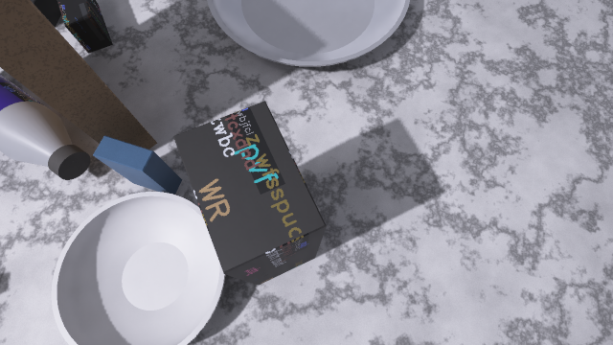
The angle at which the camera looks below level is 70°.
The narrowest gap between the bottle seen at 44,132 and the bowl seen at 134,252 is 5.0 cm.
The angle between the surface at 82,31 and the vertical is 0°.
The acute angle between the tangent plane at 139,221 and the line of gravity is 60°.
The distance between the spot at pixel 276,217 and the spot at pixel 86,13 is 33.2 cm.
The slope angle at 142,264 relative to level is 0°.
